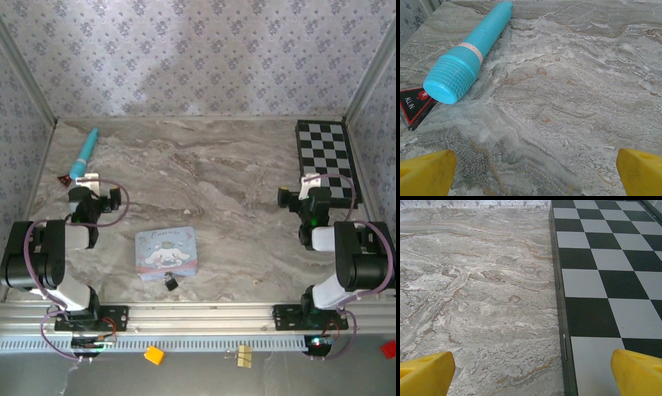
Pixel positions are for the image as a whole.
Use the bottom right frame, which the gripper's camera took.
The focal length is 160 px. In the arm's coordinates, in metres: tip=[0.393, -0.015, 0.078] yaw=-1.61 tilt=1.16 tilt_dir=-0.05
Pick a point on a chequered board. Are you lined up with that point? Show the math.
Chequered board: pixel (605, 282)
Going straight down, the gripper lands at: (532, 384)
Gap right in the image ~ 0.075 m
Gap up in the image ~ 0.084 m
Image right, in the arm's axes = (cos(yaw), sin(yaw)) = (cos(-1.61), sin(-1.61)) = (-0.039, -0.999)
Image up, in the arm's axes = (-sin(yaw), cos(yaw)) = (0.999, -0.039)
Move = gap right * image right + gap up * image up = 0.075 * (-0.039, -0.999) + 0.084 * (0.999, -0.039) = (0.081, -0.078) m
Target = tip + move = (0.393, -0.015) + (0.081, -0.078) = (0.474, -0.093) m
Distance to move = sqrt(0.081**2 + (-0.078)**2) = 0.112 m
Lined up (within 0.02 m)? 0.112 >= 0.02, so no
